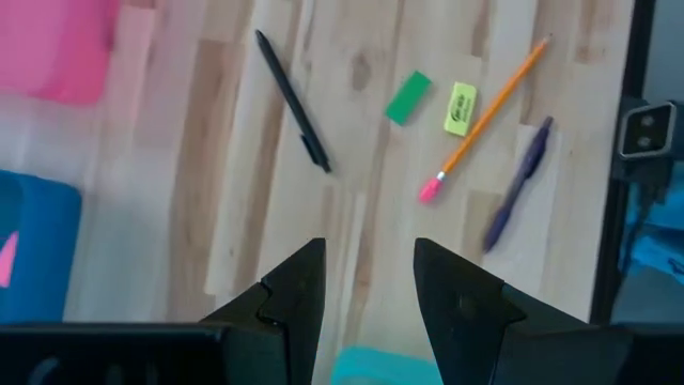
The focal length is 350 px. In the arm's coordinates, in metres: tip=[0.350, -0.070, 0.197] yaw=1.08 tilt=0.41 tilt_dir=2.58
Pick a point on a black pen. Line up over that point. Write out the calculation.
Black pen: at (312, 143)
Spot straight below the gripper: (349, 229)
Gap right in the picture ≈ -0.033 m
Gap up in the picture ≈ 0.077 m
Picture right, in the arm's axes = (cos(yaw), sin(yaw)) = (cos(1.08), sin(1.08)) = (0.471, 0.882)
Picture up, in the arm's axes = (-sin(yaw), cos(yaw)) = (-0.882, 0.471)
Move = gap right × picture right + gap up × picture up = -0.033 × (0.471, 0.882) + 0.077 × (-0.882, 0.471) = (-0.083, 0.007) m
New position = tip + move = (0.350, -0.070) + (-0.083, 0.007) = (0.267, -0.063) m
Distance to move = √((-0.083)² + 0.007²) = 0.083 m
Lined up before moving (within 0.02 m)? 0.083 ≥ 0.02, so no
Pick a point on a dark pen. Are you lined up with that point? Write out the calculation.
Dark pen: at (535, 153)
Spot straight below the gripper: (349, 229)
Gap right in the picture ≈ 0.175 m
Gap up in the picture ≈ 0.070 m
Picture right, in the arm's axes = (cos(yaw), sin(yaw)) = (cos(1.08), sin(1.08)) = (0.471, 0.882)
Picture up, in the arm's axes = (-sin(yaw), cos(yaw)) = (-0.882, 0.471)
Move = gap right × picture right + gap up × picture up = 0.175 × (0.471, 0.882) + 0.070 × (-0.882, 0.471) = (0.021, 0.187) m
New position = tip + move = (0.350, -0.070) + (0.021, 0.187) = (0.371, 0.117) m
Distance to move = √(0.021² + 0.187²) = 0.188 m
Lined up (within 0.02 m)? 0.188 ≥ 0.02, so no
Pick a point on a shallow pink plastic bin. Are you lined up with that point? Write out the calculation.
Shallow pink plastic bin: at (56, 31)
Spot straight below the gripper: (349, 229)
Gap right in the picture ≈ -0.268 m
Gap up in the picture ≈ 0.180 m
Picture right, in the arm's axes = (cos(yaw), sin(yaw)) = (cos(1.08), sin(1.08)) = (0.471, 0.882)
Picture up, in the arm's axes = (-sin(yaw), cos(yaw)) = (-0.882, 0.471)
Move = gap right × picture right + gap up × picture up = -0.268 × (0.471, 0.882) + 0.180 × (-0.882, 0.471) = (-0.285, -0.152) m
New position = tip + move = (0.350, -0.070) + (-0.285, -0.152) = (0.065, -0.222) m
Distance to move = √((-0.285)² + (-0.152)²) = 0.323 m
Lined up (within 0.02 m)? 0.323 ≥ 0.02, so no
